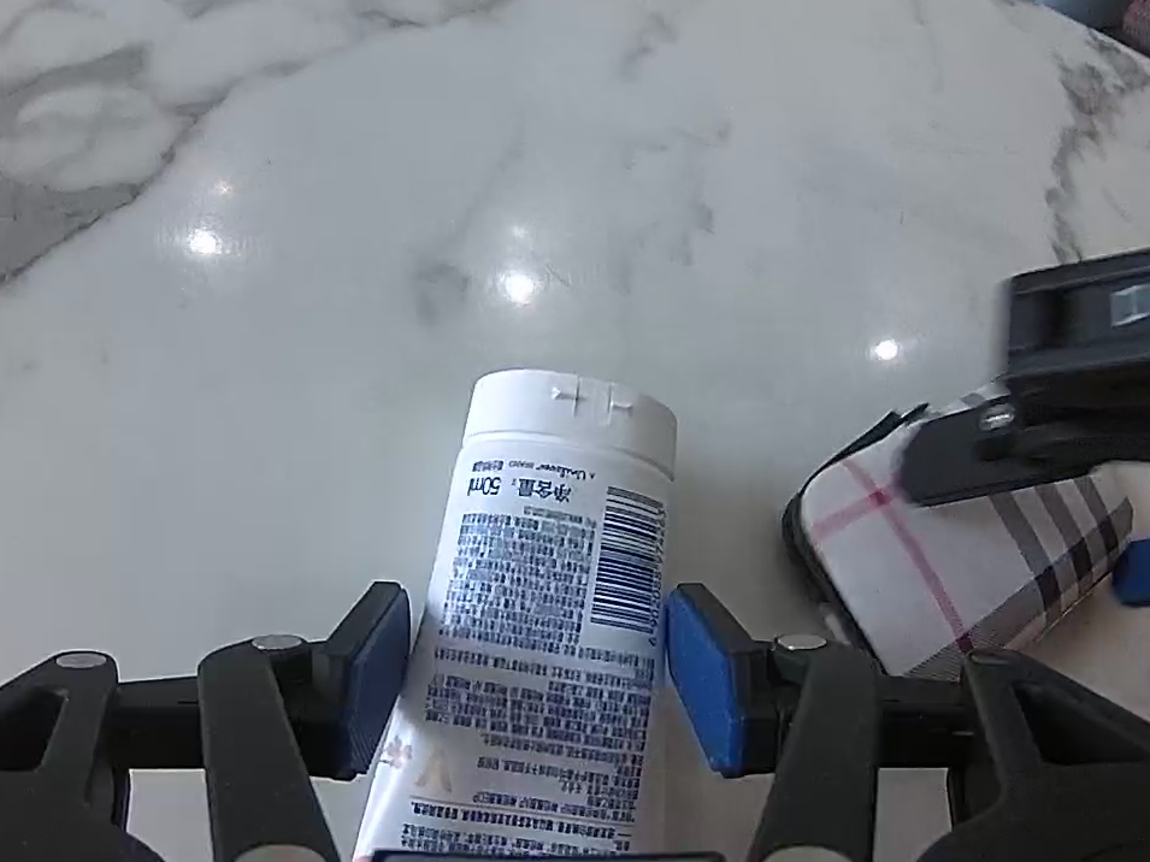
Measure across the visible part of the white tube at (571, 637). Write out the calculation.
Actual size ≈ 3.9 cm
Opposite edges: (422, 616), (659, 650)
Size in pixels = √((659 − 422)² + (650 − 616)²) = 239 px
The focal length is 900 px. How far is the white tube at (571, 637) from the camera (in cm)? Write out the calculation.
Distance from the camera = focal length × actual size / size in pixels = 900 × 3.9 / 239 = 14.7 cm
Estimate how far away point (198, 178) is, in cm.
20.7
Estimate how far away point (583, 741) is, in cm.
13.2
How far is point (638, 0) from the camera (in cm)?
29.2
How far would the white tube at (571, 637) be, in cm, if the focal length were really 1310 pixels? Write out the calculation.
Distance from the camera = focal length × actual size / size in pixels = 1310 × 3.9 / 239 = 21.4 cm
